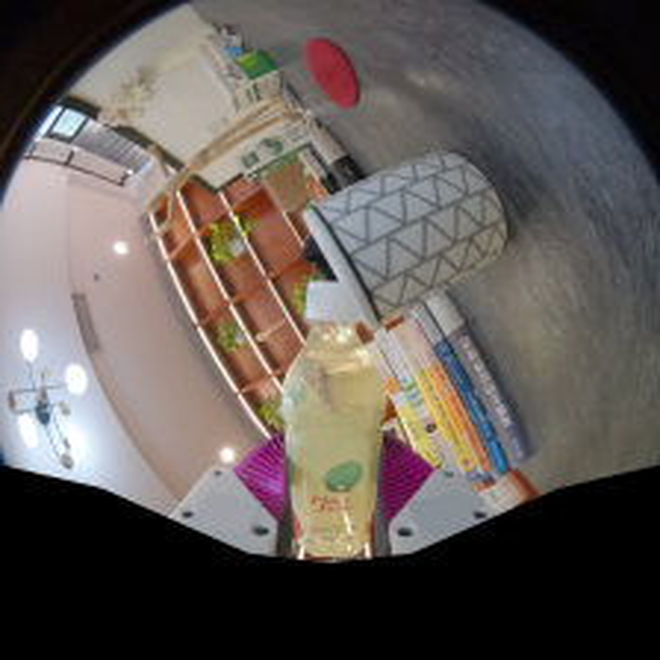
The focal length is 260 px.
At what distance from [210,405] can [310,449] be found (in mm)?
2546

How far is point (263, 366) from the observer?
8.015 ft

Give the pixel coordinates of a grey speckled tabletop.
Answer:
(531, 119)

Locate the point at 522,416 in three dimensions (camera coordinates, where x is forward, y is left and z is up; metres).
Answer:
(0.188, -0.188, -0.087)

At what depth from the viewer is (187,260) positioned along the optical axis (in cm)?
251.8

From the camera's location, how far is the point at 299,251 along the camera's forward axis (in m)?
2.455

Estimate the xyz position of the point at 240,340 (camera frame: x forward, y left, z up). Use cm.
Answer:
(244.7, 90.8, -11.6)

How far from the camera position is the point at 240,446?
2296 mm

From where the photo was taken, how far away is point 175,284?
2.350 m

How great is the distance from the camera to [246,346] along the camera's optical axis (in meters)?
2.603

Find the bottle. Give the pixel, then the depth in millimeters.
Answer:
(334, 413), 99 millimeters

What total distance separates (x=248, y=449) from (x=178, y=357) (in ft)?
3.847

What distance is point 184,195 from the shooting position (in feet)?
7.743

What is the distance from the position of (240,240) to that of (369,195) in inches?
96.94

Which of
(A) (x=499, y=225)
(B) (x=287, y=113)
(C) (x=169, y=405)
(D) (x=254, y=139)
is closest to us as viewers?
(A) (x=499, y=225)

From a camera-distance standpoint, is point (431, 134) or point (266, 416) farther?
point (266, 416)

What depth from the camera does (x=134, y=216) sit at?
2.175 m

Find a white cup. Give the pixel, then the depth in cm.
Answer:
(413, 222), 10.7 cm

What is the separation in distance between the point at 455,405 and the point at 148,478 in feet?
5.891

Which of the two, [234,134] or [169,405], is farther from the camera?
[169,405]
